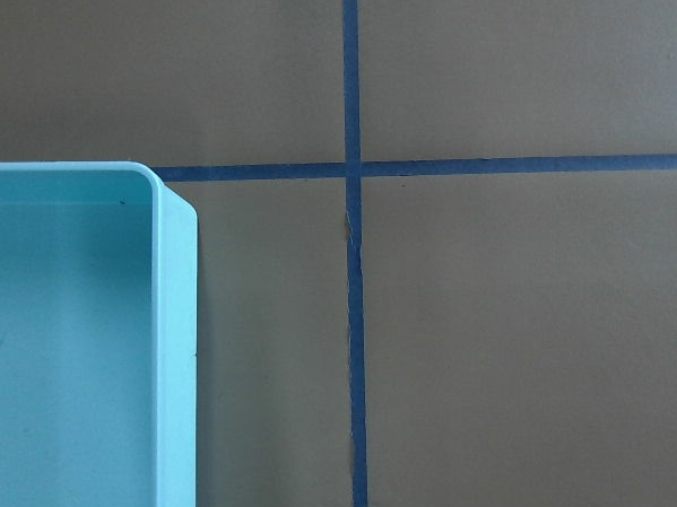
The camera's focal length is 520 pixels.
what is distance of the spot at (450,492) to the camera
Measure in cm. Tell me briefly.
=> Estimated at 36.0 cm.
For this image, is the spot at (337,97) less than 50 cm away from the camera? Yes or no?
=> yes
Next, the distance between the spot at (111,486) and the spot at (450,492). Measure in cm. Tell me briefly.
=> Around 22.9 cm.
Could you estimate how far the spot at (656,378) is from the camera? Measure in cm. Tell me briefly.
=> Somewhere near 36.0 cm.
